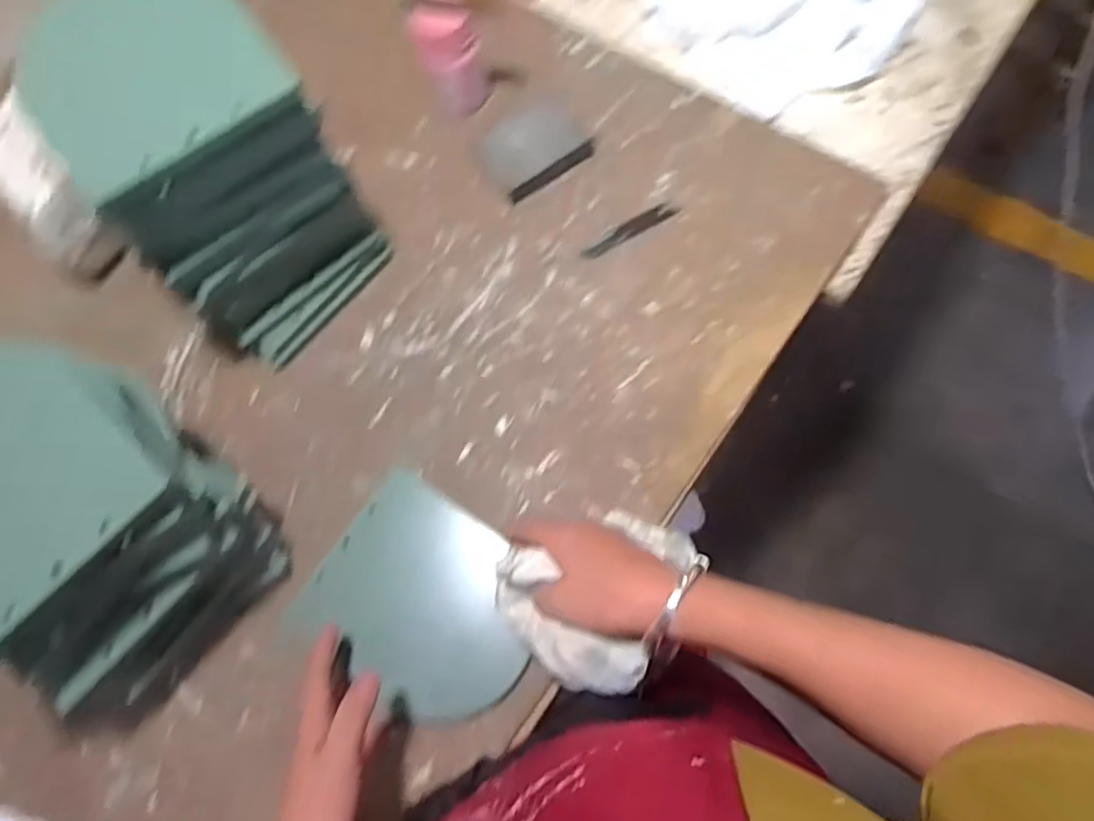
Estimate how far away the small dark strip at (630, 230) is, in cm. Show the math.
Edge pixels: (581, 255), (672, 206)
Real size ≈ 9.3 cm
Size in pixels = √((672 − 581)² + (255 − 206)²) = 103 px
Focal length ≈ 700 px
Depth = focal length × real size / size in pixels = 700 × 9.3 / 103 = 63.2 cm
